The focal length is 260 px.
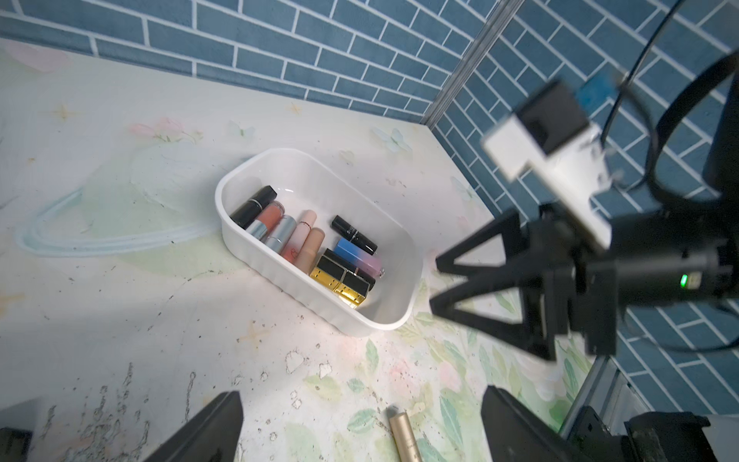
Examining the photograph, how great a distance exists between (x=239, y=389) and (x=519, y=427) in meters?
0.242

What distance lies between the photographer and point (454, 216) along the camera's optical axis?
1.963 ft

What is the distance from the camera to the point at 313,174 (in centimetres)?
36.6

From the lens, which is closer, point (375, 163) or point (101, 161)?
point (101, 161)

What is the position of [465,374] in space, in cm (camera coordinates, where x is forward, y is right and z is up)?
(37.2, 15.0, -17.0)

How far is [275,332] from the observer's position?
0.917 ft

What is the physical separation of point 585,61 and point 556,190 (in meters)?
0.619

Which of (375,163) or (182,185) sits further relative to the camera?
(375,163)

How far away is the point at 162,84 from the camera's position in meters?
0.385

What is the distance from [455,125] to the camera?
0.758 metres

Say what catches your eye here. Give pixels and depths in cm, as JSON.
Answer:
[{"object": "white storage box", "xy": [218, 195], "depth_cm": 25.7}]

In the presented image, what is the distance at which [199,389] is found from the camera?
8.91 inches

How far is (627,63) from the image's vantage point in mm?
485

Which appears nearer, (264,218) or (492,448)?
(492,448)

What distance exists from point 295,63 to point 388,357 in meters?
0.529

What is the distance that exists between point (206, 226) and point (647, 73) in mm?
763

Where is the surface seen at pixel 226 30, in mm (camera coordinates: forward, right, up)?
(421, -218, 331)

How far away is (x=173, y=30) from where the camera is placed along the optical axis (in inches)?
15.50
